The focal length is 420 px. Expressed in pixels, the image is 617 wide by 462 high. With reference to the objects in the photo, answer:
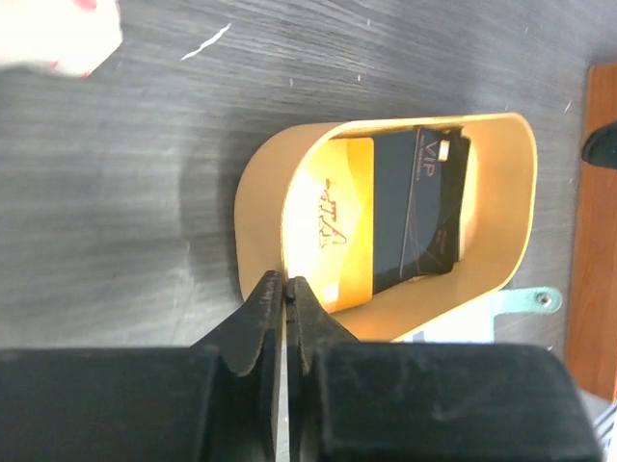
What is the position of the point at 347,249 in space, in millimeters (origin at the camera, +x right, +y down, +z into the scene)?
(19, 10, 213)

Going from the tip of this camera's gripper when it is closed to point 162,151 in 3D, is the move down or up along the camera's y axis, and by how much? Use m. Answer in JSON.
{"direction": "up", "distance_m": 0.049}

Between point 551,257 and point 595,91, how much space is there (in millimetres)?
155

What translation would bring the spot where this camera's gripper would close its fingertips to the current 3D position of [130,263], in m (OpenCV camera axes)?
(-0.057, -0.007, 0.004)

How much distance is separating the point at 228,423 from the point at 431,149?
220 millimetres

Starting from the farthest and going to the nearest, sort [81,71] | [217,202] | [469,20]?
1. [469,20]
2. [217,202]
3. [81,71]

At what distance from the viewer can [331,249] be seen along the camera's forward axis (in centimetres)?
20.6

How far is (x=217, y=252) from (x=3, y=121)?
88 millimetres

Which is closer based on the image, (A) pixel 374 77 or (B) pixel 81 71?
(B) pixel 81 71

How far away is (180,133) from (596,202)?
1.352 feet

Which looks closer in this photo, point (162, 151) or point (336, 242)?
point (162, 151)

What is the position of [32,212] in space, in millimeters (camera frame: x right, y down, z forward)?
(-90, -6, 130)

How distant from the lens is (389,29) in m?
0.218

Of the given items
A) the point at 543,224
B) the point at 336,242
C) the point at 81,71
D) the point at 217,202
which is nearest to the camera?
the point at 81,71

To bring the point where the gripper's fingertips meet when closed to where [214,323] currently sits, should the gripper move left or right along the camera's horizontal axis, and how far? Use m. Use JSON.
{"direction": "left", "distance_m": 0.032}

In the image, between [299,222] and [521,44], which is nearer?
[299,222]

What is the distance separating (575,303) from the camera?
0.454 meters

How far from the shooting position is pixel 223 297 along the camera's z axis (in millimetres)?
182

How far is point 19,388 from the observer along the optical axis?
0.031 m

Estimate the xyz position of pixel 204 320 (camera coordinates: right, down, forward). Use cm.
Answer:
(-4.5, 3.9, 17.8)

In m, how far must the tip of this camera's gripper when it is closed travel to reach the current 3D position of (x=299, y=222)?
0.048

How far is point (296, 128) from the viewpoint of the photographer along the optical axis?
0.576ft

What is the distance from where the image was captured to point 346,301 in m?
0.219

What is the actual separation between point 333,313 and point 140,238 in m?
0.106

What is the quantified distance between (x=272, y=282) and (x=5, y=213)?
8.7cm

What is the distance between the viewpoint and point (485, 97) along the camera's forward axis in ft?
0.940

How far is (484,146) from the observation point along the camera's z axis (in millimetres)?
259
